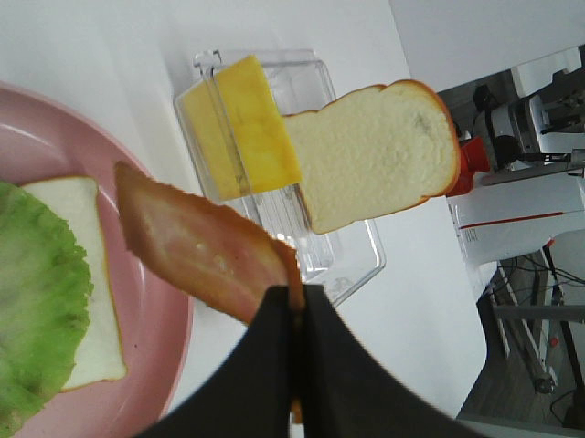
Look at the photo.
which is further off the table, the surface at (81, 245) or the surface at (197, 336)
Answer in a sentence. It's the surface at (81, 245).
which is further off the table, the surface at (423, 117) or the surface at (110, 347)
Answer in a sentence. It's the surface at (423, 117).
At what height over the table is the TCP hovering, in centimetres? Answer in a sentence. The drop is 18 centimetres.
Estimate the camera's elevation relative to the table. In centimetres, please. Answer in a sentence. It's 26 centimetres up.
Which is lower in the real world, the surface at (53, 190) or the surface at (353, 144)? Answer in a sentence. It's the surface at (53, 190).
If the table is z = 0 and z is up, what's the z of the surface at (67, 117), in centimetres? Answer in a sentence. It's 3 centimetres up.
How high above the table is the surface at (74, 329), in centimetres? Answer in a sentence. Its height is 3 centimetres.
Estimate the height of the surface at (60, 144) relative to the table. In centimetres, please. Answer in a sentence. Its height is 2 centimetres.
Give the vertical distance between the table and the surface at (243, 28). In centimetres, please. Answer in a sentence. Its height is 0 centimetres.
